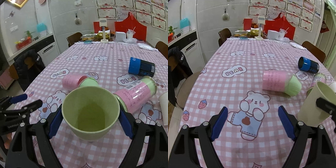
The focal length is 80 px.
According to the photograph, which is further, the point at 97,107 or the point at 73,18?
the point at 73,18

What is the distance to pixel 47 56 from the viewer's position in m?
1.257

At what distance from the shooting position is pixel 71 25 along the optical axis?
3.443 feet

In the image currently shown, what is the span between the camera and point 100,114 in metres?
0.141

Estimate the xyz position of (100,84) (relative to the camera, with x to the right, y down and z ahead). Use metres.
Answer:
(0.059, 0.004, 0.276)

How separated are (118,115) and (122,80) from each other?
222 mm

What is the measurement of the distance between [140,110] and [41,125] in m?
0.236

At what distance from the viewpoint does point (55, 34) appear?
1243 mm

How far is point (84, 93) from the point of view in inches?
5.20

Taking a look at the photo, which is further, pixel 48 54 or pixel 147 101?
pixel 48 54

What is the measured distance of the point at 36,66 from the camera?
3.004ft

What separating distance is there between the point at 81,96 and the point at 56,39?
156.9 centimetres

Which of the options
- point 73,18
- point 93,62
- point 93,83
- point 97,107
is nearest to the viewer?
point 97,107

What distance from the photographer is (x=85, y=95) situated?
0.440 feet

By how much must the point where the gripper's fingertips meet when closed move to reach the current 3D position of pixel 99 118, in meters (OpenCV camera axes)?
(0.019, 0.032, 0.018)

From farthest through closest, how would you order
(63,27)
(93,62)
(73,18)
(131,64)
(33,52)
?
(63,27)
(73,18)
(33,52)
(93,62)
(131,64)

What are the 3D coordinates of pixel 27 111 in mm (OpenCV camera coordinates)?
(-105, 49, 113)

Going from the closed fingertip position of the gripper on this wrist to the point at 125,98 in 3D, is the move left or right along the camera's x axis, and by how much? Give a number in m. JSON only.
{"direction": "right", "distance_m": 0.073}

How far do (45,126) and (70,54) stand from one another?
1.741ft

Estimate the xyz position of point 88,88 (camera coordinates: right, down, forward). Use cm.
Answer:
(0.7, 0.7, 12.7)

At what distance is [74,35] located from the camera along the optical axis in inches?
32.87

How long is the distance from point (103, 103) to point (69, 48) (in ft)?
2.078

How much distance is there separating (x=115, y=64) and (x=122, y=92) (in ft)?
0.773

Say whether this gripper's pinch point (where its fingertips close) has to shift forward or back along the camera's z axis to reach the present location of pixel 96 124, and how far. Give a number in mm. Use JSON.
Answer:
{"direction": "forward", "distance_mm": 25}

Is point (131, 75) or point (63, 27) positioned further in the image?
point (63, 27)

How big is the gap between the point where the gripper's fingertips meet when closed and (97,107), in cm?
1.9

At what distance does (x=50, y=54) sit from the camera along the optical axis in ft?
4.277
